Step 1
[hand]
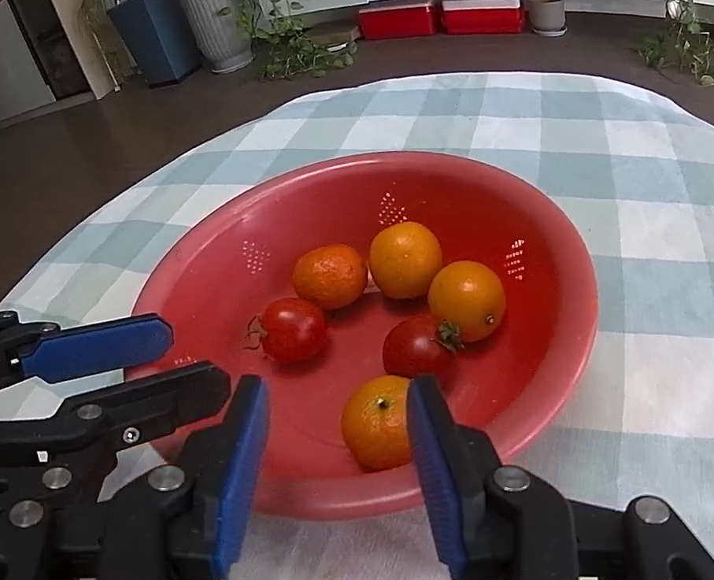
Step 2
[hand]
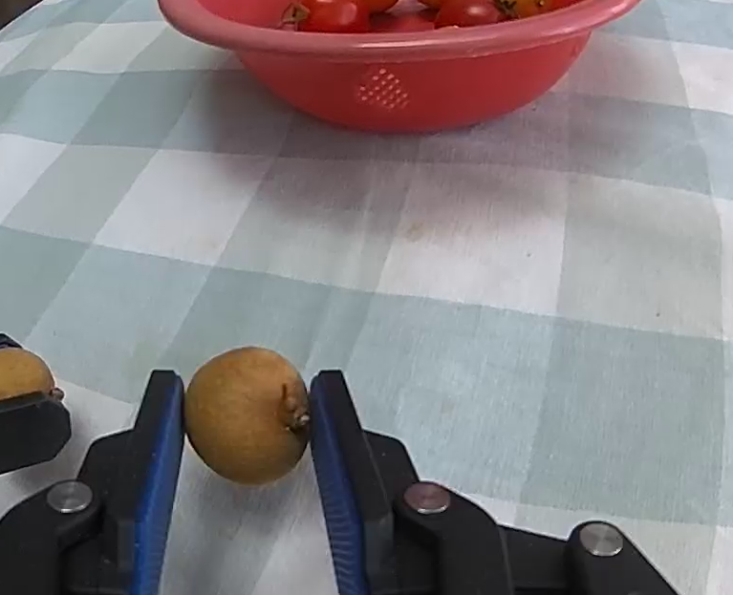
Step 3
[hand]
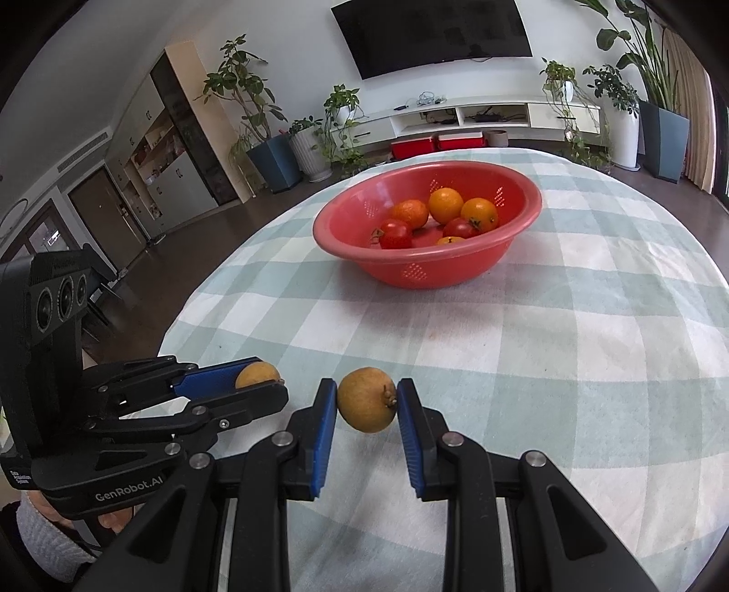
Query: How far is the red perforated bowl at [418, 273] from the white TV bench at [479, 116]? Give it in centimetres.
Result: 212.6 cm
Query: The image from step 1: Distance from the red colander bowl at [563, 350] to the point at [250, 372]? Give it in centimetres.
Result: 15.0 cm
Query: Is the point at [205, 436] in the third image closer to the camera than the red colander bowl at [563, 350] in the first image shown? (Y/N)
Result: Y
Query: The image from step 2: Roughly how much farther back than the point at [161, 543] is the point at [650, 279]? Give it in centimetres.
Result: 7.8 cm
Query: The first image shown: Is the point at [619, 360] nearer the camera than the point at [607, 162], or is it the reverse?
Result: the point at [619, 360]
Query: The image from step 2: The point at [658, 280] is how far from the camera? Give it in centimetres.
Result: 16.1 cm
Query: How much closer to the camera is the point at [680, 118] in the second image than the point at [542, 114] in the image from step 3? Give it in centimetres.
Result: 96.0 cm
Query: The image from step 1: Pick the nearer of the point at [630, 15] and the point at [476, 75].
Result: the point at [476, 75]
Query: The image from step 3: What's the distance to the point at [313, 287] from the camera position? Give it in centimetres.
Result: 27.2 cm
